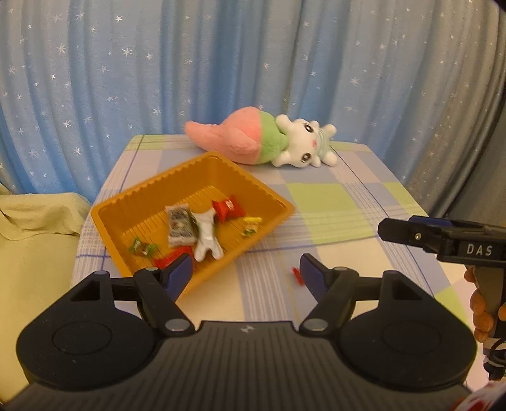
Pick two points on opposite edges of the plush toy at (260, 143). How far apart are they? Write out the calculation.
True span ≈ 12.5 cm
Endpoints: (259, 163), (263, 111)
Span in the image = √((263 − 259)² + (163 − 111)²) = 52 px
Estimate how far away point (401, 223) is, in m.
0.158
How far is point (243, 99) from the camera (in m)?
0.740
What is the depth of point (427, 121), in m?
0.741
